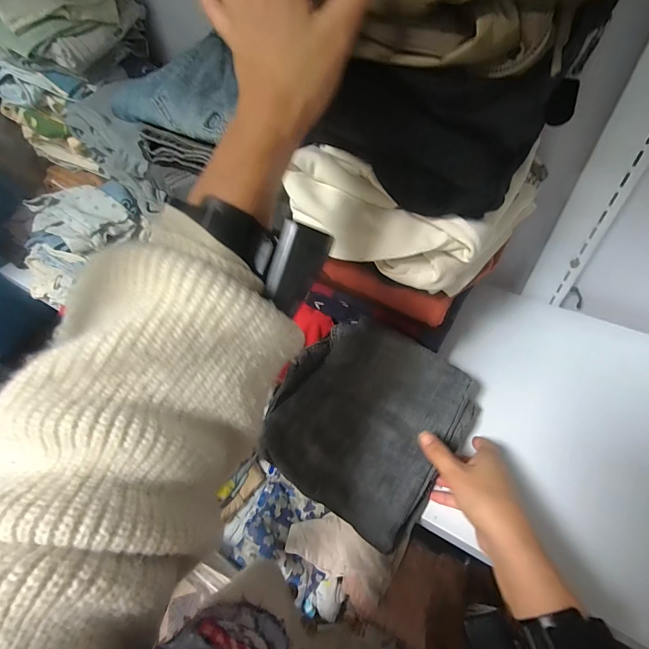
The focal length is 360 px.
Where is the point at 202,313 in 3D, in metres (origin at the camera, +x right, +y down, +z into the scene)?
(-0.067, -0.006, 0.197)

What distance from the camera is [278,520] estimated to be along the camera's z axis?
0.828 metres

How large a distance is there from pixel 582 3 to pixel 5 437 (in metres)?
0.431

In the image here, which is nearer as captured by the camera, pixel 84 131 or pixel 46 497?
pixel 46 497

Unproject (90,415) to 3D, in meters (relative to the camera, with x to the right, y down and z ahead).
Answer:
(-0.116, 0.045, 0.175)

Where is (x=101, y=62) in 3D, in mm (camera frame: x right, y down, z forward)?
(-360, -423, 579)

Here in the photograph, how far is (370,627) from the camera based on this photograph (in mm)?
716

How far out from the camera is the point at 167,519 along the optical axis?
0.185 metres

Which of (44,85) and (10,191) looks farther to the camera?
(10,191)

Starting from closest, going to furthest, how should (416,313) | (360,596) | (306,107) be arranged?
1. (306,107)
2. (416,313)
3. (360,596)

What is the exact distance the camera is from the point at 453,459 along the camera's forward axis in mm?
356

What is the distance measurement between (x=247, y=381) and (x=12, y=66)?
69.1 centimetres

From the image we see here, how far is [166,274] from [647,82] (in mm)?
505

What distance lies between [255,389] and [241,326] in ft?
0.161

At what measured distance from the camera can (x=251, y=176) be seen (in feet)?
0.738

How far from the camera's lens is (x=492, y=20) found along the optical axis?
8.57 inches

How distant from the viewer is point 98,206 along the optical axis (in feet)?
1.935

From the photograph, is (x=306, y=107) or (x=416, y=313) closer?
(x=306, y=107)

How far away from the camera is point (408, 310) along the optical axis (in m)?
0.425

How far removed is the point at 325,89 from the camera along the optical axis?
0.226 m

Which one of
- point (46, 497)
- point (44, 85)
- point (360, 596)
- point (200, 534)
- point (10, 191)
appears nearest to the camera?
point (46, 497)

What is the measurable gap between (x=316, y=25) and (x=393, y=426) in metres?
0.374

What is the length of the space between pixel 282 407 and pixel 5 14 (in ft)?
2.250
